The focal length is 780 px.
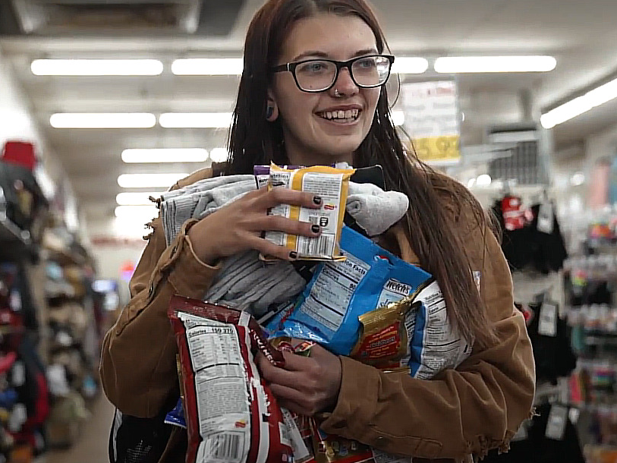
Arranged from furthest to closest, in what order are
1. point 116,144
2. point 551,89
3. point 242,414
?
point 116,144, point 551,89, point 242,414

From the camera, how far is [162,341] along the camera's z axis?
1.08 m

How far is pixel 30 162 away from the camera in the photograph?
632cm

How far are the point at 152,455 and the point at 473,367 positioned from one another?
496 millimetres

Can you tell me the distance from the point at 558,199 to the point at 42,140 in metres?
6.46

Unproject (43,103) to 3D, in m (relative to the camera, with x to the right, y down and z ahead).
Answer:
(-2.98, -1.44, 8.79)

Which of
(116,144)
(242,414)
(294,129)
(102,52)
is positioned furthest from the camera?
(116,144)

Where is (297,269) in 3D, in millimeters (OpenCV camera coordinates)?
(-15, 53, 1085)

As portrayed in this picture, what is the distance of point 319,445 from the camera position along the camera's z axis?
40.9 inches

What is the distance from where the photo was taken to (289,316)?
1068mm

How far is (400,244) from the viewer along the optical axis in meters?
1.16

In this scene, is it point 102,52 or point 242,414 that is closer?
point 242,414

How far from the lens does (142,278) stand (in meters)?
1.23

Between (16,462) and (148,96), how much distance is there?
435cm

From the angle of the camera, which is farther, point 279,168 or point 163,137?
point 163,137

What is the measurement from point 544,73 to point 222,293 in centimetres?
777

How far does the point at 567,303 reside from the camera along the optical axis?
6.55m

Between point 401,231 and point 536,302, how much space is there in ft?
10.6

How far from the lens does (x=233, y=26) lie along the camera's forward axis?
6.43 meters

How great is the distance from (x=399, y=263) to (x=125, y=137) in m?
9.67

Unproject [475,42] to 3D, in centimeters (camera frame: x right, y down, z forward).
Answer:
(154, -174, 710)

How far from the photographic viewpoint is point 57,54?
7.11 metres
